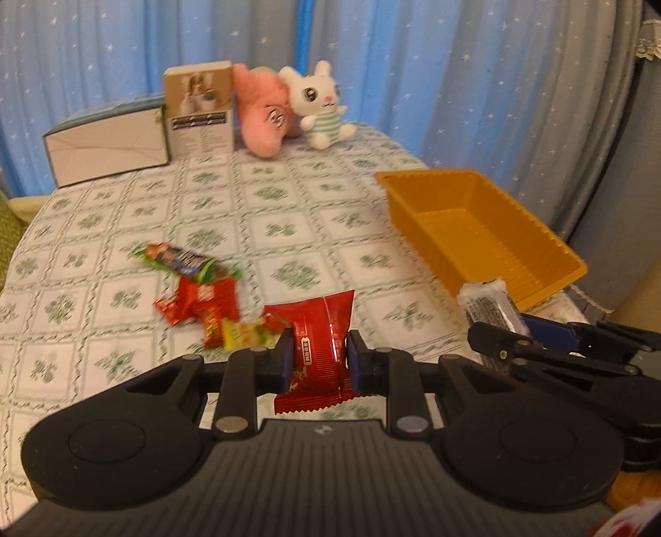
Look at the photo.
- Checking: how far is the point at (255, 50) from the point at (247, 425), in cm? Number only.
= 81.8
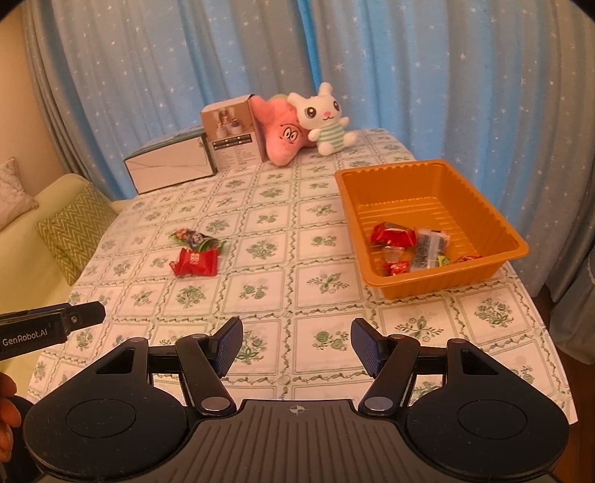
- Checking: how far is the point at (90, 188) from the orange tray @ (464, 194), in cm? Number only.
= 159.3
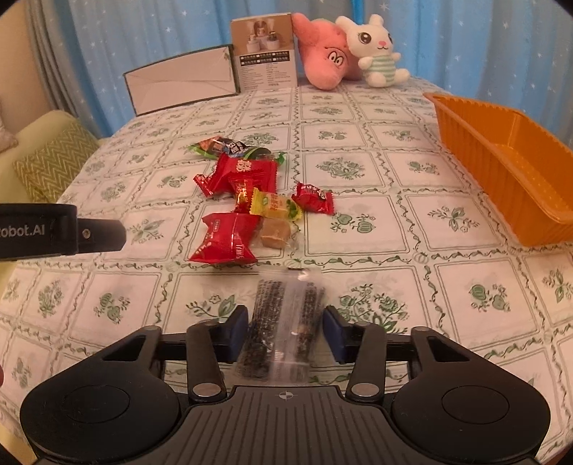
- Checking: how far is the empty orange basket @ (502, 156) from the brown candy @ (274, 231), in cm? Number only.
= 22.0
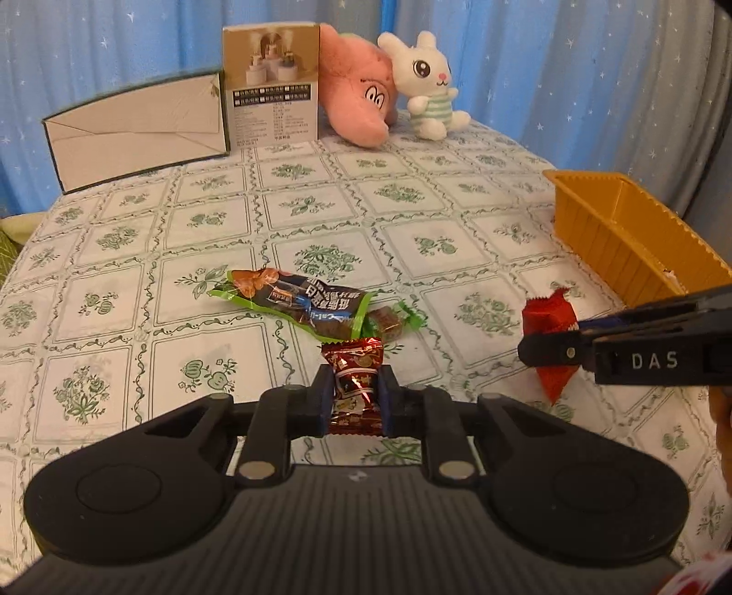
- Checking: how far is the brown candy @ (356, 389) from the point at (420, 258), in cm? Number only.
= 17.0
